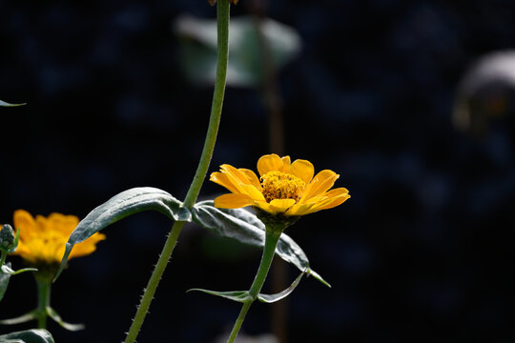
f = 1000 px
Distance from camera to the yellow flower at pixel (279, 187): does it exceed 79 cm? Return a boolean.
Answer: false
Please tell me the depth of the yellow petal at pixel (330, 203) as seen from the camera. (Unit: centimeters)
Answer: 32.0 cm
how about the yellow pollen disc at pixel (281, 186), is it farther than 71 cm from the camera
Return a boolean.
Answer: false
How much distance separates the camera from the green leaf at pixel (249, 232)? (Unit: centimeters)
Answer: 34.0 cm
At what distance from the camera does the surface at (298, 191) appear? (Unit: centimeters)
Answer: 35.2 cm
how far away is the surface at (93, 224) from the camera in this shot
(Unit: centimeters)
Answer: 29.0 cm
